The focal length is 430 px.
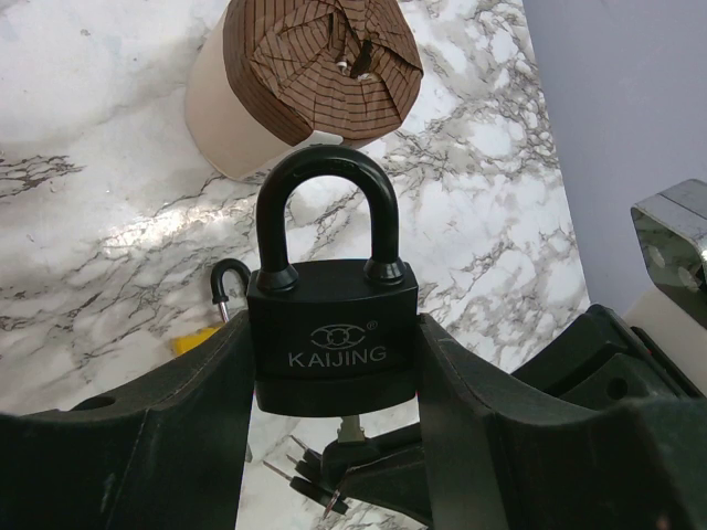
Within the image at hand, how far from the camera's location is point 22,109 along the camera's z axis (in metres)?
0.23

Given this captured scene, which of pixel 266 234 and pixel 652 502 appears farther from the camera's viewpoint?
pixel 266 234

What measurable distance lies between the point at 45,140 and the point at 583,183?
0.62 meters

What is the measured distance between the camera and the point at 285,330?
130mm

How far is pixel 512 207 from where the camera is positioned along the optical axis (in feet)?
1.69

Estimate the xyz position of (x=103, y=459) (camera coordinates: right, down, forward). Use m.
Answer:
(-0.033, 0.025, 0.056)

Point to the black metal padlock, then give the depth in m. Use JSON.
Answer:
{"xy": [333, 320], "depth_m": 0.129}

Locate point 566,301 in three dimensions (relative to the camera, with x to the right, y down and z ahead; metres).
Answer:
(0.282, 0.043, 0.579)

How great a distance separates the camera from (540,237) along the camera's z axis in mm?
548

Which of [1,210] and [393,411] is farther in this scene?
[393,411]

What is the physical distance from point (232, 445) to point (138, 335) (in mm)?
181

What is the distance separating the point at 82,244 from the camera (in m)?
0.25

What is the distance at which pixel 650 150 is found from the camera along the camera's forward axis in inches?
21.19

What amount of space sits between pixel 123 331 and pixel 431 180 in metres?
0.30

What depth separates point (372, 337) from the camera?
0.13 meters

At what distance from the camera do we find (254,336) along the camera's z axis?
135 millimetres

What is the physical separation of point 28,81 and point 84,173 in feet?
0.18
